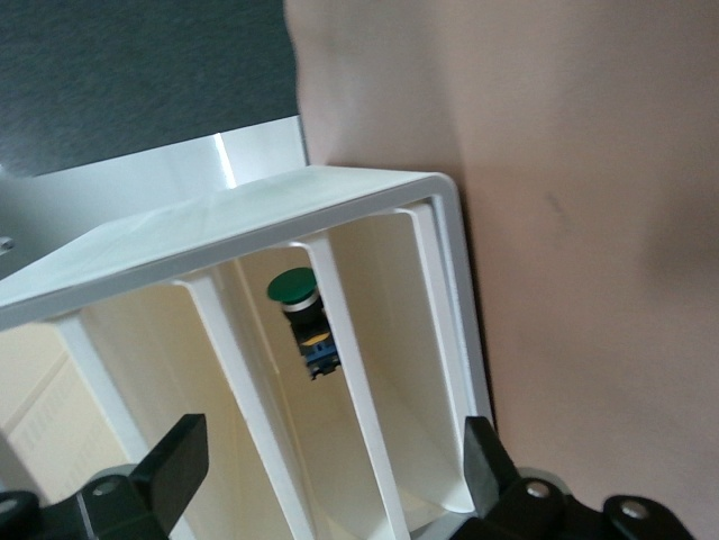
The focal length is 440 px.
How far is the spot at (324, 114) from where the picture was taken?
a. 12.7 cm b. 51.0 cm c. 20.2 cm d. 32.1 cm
b
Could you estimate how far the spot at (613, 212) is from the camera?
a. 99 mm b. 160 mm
b
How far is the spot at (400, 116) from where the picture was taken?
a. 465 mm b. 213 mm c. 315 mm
c
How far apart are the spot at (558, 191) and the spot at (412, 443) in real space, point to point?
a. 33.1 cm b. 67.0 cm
a
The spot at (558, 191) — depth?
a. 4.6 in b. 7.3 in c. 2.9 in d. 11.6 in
b
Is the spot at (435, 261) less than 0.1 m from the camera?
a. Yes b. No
b
